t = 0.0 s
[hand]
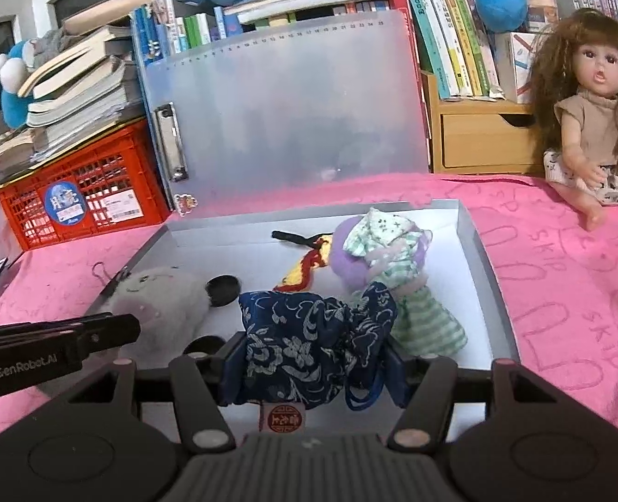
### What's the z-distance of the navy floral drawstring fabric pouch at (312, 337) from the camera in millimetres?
129 mm, roughly.

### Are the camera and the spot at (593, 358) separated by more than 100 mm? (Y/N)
Y

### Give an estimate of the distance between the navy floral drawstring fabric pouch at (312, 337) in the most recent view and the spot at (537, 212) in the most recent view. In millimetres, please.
Somewhere around 297 mm.

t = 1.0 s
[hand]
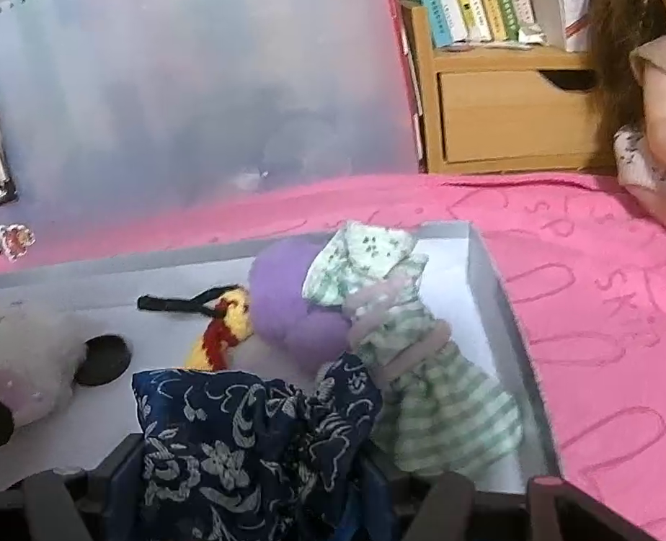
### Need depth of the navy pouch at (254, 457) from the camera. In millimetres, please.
124 mm from the camera.

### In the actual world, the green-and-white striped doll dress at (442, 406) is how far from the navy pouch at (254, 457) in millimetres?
69 mm

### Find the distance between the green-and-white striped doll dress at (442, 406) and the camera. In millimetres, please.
About 166 mm.

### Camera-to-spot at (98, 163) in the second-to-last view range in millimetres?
418 mm or so.

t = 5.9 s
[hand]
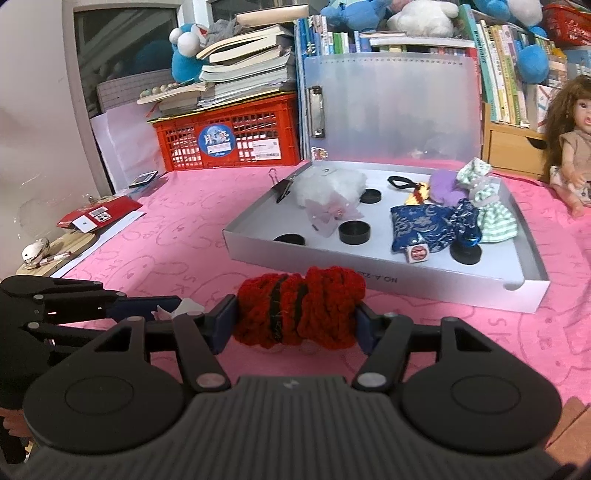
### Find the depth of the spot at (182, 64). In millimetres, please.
Depth: 531 mm.

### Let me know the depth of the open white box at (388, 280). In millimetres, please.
Roughly 203 mm from the viewpoint.

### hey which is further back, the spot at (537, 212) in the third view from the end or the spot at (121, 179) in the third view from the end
The spot at (121, 179) in the third view from the end.

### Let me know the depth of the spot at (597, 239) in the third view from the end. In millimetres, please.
Roughly 243 mm from the viewpoint.

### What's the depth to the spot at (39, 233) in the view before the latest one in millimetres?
It's 360 mm away.

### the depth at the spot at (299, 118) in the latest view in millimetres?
About 521 mm.

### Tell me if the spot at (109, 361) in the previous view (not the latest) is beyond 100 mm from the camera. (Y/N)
Y

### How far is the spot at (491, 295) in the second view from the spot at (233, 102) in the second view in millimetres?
About 228 mm, straight-line.

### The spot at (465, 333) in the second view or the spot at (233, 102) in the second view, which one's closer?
The spot at (465, 333) in the second view, by the look of it.

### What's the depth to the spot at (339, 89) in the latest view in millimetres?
The spot at (339, 89) in the latest view sits about 444 mm away.

